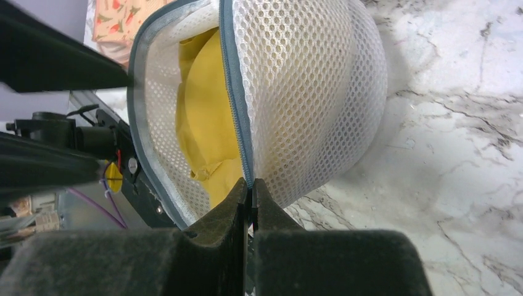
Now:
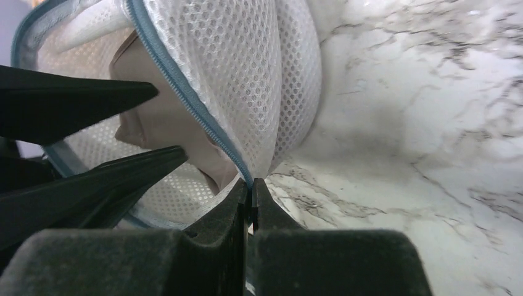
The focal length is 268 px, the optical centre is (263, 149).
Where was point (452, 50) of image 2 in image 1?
[497, 140]
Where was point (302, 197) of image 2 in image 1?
[324, 223]
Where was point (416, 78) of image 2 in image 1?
[461, 153]
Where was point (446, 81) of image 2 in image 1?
[486, 162]
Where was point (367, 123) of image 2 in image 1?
[406, 177]
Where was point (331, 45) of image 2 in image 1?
[392, 103]
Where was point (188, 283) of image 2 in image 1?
on the gripper
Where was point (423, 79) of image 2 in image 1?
[466, 155]
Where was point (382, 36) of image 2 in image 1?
[440, 110]
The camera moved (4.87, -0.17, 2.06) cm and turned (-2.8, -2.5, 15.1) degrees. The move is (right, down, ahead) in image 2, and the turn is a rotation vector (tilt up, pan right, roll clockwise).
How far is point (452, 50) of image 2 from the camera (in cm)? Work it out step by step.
In image 1: (497, 140)
Lens distortion: small
With the camera's turn undone = (497, 140) rotated by (2.8, 2.5, -15.1) degrees = (508, 61)
Disparity in x = 508 - 452 = 56 px
Pixels from centre = 508 - 263 = 245 px
Depth = (focal length * move right - pixels from centre * move ahead) / disparity = (268 * 4.87 - 245 * 2.06) / 56 = (1305.16 - 504.7) / 56 = 800.46 / 56 = 14.3 cm
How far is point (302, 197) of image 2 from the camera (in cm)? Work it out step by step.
In image 1: (324, 223)
Lens distortion: small
With the camera's turn undone = (324, 223) rotated by (2.8, 2.5, -15.1) degrees = (351, 190)
Disparity in x = 351 - 302 = 49 px
Pixels from centre = 351 - 263 = 88 px
Depth = (focal length * move right - pixels from centre * move ahead) / disparity = (268 * 4.87 - 88 * 2.06) / 49 = (1305.16 - 181.28) / 49 = 1123.88 / 49 = 22.9 cm
